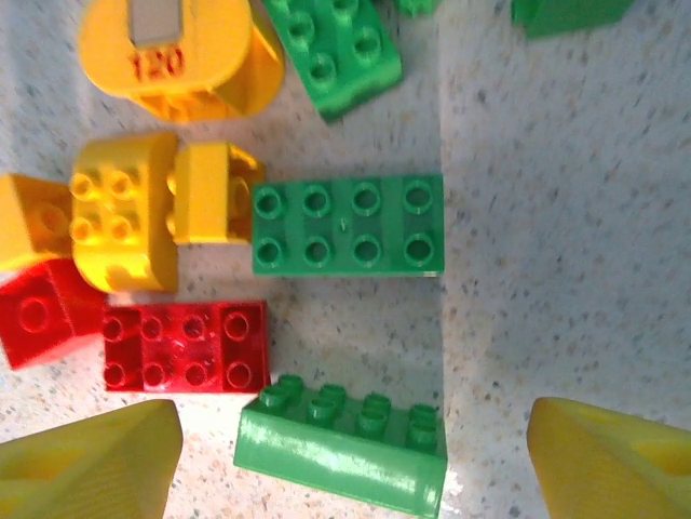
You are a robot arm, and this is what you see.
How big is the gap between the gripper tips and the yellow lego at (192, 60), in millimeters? roughly 119 millimeters
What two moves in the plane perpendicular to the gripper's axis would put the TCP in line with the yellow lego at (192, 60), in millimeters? 51 millimeters to the left, 71 millimeters up
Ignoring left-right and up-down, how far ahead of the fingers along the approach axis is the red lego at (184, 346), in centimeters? roughly 5.1 centimeters
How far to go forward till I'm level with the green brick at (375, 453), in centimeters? roughly 1.7 centimeters
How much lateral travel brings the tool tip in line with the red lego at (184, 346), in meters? 0.058 meters to the left
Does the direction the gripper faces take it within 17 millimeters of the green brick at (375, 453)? no
